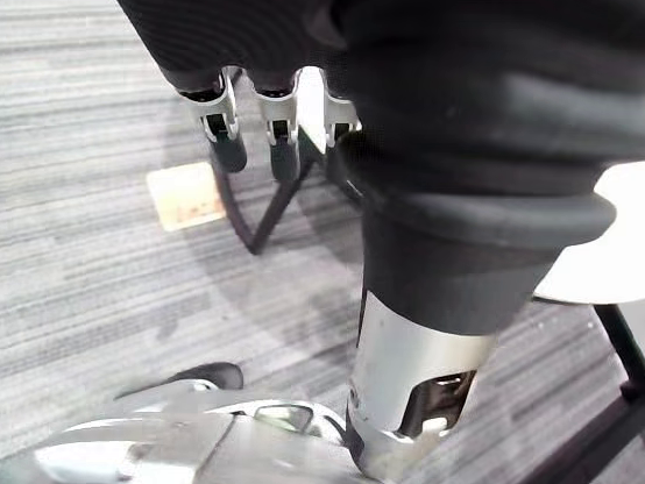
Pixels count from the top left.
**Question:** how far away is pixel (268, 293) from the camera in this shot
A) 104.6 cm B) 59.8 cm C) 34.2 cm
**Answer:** B

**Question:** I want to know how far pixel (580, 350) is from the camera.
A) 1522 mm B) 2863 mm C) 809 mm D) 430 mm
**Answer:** C

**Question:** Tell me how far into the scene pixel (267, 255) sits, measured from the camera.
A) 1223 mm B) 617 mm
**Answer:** B

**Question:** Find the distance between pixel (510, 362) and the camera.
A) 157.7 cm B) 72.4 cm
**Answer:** B

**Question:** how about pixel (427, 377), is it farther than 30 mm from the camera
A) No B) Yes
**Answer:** B

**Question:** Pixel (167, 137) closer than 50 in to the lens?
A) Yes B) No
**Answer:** A

